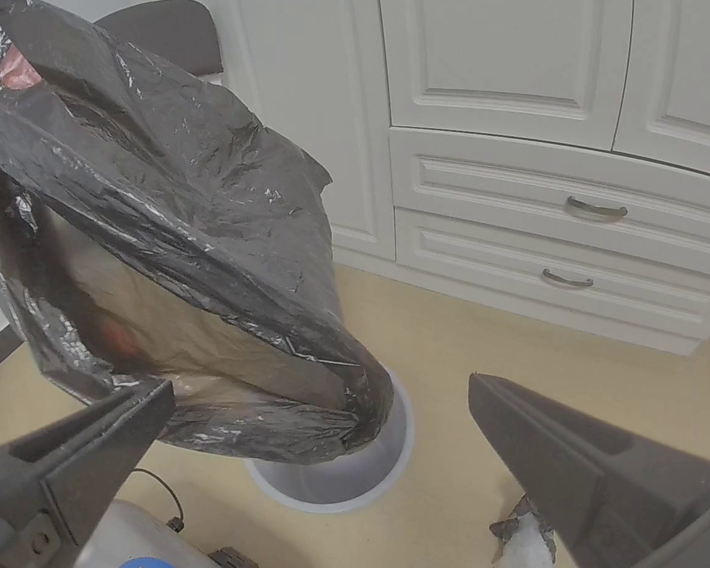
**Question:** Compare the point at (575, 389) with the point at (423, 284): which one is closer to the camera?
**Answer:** point at (575, 389)

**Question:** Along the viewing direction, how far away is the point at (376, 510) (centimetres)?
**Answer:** 52.2

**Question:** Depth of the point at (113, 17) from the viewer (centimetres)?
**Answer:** 43.2

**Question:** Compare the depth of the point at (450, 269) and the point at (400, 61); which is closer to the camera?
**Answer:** point at (400, 61)

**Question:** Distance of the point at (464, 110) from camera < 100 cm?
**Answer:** Yes.

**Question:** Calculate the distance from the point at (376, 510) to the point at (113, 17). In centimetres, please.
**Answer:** 113.9

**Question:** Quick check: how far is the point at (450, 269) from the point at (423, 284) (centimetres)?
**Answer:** 10.8

